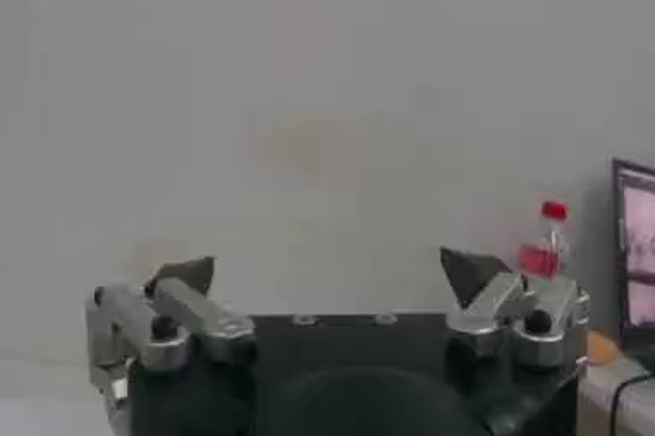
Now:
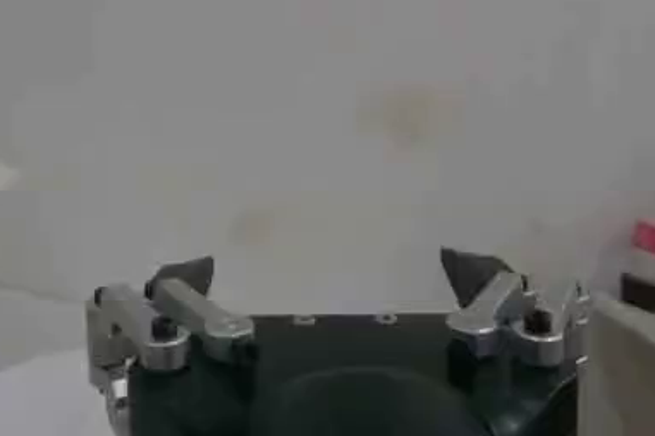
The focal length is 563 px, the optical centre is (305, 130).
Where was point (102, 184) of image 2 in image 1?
out of view
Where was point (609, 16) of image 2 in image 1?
[491, 52]
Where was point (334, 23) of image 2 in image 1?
[231, 59]
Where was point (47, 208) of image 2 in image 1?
out of view
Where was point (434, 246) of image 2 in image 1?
[333, 275]
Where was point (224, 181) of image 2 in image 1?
[121, 217]
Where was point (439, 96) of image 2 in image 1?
[334, 130]
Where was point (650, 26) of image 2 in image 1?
[528, 62]
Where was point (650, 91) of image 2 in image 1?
[531, 122]
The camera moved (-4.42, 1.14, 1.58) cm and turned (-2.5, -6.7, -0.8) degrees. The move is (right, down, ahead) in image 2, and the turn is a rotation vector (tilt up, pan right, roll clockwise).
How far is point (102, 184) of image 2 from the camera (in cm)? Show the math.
In image 1: out of view, so can't triangulate
Estimated depth ≈ 67.9 cm
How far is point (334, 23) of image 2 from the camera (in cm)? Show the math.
In image 1: (231, 59)
Lens distortion: small
Corrected for the turn = (231, 59) rotated by (2.5, 6.7, 0.8) degrees = (298, 34)
Parallax in x = 298 − 334 = -36 px
Pixels from centre = 298 − 305 = -7 px
Depth = (focal length × move right − pixels from centre × move ahead) / parallax = (563 × (-4.42) − (-7) × 1.58) / (-36) = (-2488.46 − (-11.06)) / (-36) = -2477.4 / (-36) = 68.8 cm
